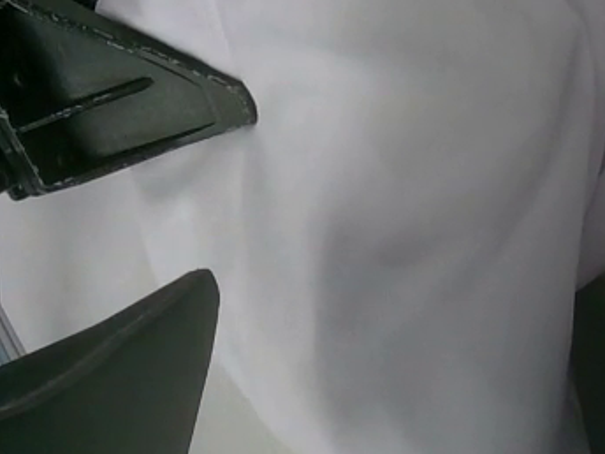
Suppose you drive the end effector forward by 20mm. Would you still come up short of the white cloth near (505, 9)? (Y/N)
Y
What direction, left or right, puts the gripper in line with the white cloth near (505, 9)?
Right
